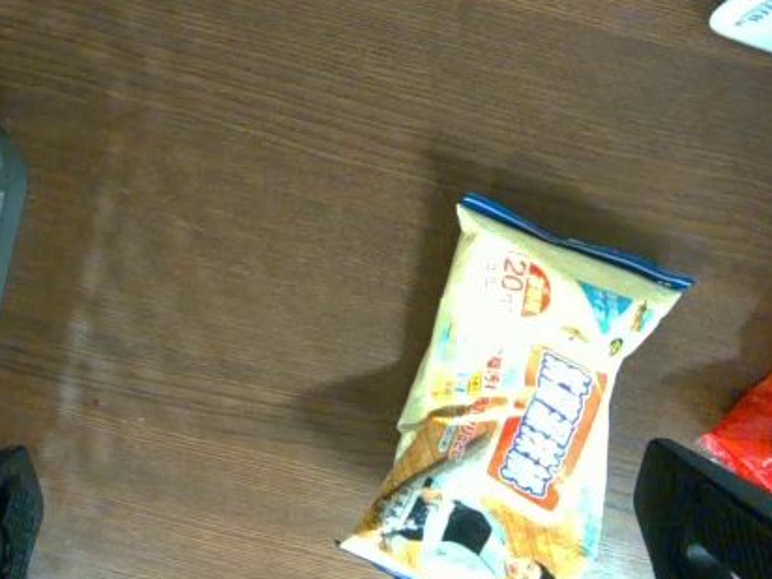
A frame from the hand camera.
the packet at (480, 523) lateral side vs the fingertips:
Right.
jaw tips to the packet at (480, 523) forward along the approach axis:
15.0 centimeters.
